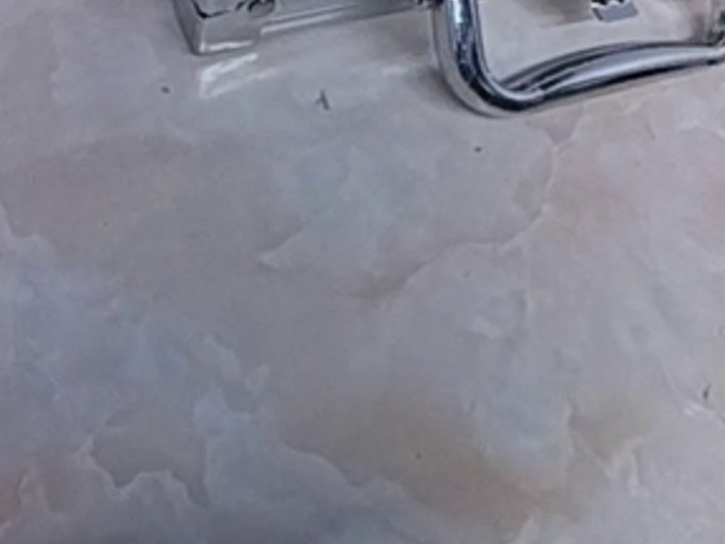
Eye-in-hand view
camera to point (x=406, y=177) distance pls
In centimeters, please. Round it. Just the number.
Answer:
20
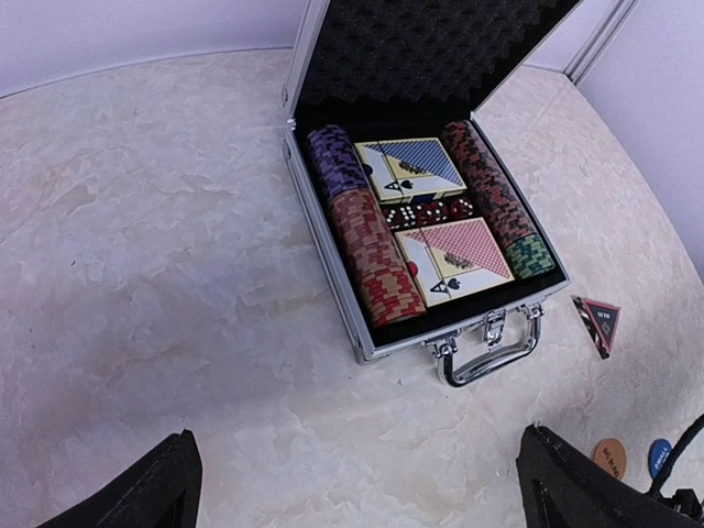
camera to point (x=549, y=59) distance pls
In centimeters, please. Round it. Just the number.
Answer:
60
